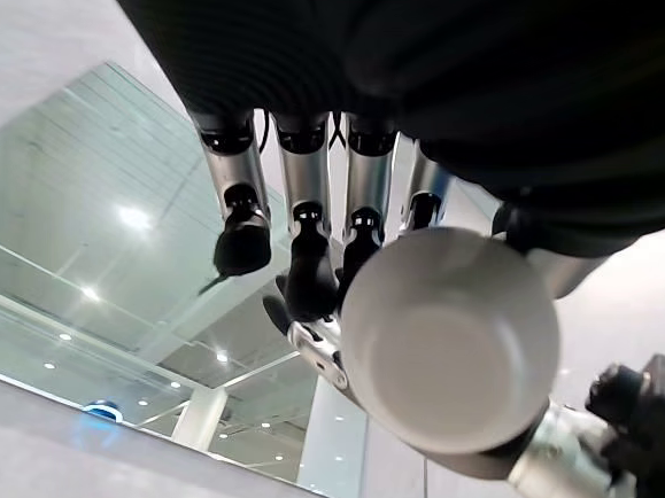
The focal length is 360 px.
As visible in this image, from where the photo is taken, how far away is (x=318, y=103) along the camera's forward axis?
6.5 cm

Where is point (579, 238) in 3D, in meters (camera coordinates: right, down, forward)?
(0.055, -0.002, 0.078)

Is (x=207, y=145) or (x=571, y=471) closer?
(x=207, y=145)

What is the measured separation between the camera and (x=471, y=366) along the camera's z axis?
9.0 cm

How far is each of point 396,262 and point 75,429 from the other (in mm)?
521

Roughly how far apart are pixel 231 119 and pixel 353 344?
0.224 feet

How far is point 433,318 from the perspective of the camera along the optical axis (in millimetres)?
92

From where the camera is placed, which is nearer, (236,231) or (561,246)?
(561,246)

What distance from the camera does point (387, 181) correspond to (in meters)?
0.13

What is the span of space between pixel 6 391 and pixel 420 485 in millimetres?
752

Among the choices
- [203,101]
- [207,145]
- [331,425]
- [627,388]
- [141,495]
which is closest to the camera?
[203,101]

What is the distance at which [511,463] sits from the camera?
0.553 feet

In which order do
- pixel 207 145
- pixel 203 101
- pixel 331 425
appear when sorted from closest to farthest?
pixel 203 101 → pixel 207 145 → pixel 331 425

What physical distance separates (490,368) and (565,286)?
0.03 meters

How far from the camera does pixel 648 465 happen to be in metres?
0.15

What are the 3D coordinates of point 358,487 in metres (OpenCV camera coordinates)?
(0.051, 0.455, 0.657)

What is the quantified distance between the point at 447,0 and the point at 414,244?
2.67 inches

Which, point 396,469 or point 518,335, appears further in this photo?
point 396,469

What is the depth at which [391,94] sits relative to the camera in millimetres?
54

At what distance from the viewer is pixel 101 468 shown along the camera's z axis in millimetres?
433

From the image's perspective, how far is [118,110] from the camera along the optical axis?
0.90 metres

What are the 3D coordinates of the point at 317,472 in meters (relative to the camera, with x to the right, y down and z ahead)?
(-0.027, 0.406, 0.629)
